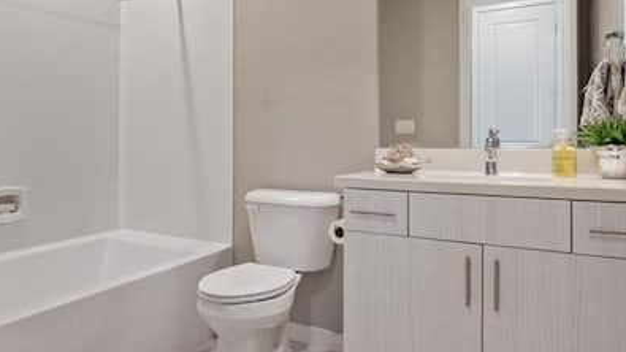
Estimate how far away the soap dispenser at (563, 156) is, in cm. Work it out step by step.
Edges: (564, 129), (563, 177)
True size ≈ 17.7 cm
Size in pixels = √((564 − 563)² + (177 − 129)²) = 48 px
Focal length ≈ 490 px
Distance = focal length × true size / size in pixels = 490 × 17.7 / 48 = 180.7 cm
